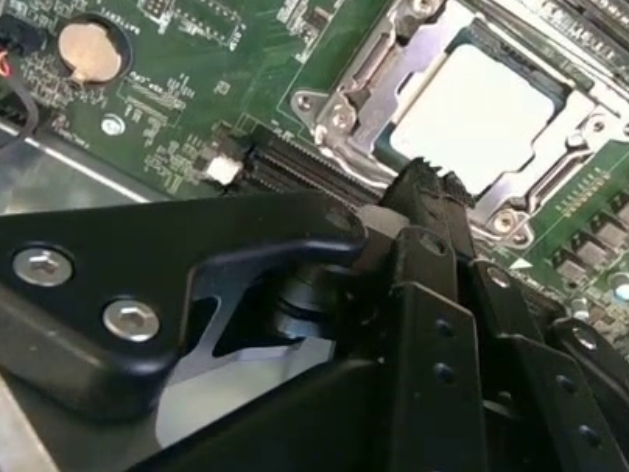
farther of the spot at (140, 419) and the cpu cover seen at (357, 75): The cpu cover seen at (357, 75)
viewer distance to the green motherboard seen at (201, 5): 0.196 metres
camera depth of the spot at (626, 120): 0.191 metres
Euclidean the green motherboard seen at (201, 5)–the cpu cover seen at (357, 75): 0.053 metres
